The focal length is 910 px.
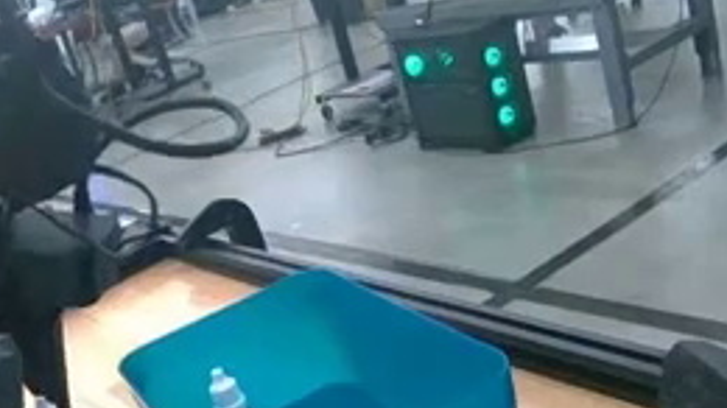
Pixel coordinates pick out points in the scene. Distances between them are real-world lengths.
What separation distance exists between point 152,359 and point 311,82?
4129 millimetres

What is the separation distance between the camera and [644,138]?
3224 millimetres

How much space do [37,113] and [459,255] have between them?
2387 millimetres

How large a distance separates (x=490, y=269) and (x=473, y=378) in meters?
2.19

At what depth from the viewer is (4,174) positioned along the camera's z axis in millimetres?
371

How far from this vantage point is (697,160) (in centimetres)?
291.4

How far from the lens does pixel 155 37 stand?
4.50 meters

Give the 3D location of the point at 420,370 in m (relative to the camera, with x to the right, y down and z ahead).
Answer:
(0.027, 0.083, 0.454)

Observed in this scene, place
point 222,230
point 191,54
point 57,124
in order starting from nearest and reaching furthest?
1. point 57,124
2. point 222,230
3. point 191,54

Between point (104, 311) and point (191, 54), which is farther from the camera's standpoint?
point (191, 54)

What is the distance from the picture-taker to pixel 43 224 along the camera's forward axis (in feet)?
1.42

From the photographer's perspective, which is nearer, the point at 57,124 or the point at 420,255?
the point at 57,124

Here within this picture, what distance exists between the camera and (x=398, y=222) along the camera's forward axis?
122.83 inches

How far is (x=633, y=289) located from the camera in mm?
2282

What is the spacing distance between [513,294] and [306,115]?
2168 millimetres

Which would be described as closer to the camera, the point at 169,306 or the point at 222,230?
the point at 169,306

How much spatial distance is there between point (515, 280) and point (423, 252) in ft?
1.36

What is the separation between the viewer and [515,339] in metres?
0.48

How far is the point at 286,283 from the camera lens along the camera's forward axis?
50.1 cm

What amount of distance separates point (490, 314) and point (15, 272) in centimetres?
25.7

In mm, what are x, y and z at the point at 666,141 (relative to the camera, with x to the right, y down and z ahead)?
(987, -203, 3140)

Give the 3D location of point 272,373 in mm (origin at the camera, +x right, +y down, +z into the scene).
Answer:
(-52, 95, 504)

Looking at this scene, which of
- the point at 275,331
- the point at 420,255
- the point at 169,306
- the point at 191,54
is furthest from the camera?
the point at 191,54
